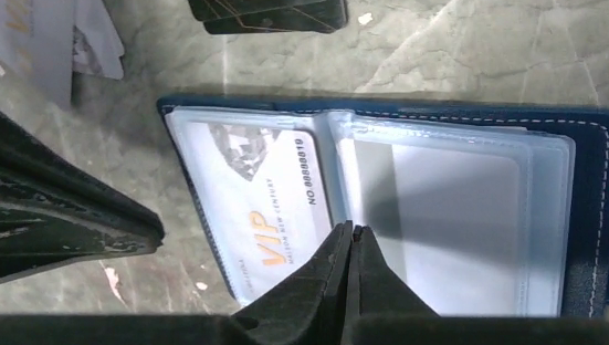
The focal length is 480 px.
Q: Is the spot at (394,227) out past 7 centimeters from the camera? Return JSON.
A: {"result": true}
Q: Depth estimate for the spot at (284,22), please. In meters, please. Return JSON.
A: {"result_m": 0.147}
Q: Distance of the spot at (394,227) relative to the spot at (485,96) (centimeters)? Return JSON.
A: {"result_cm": 5.6}
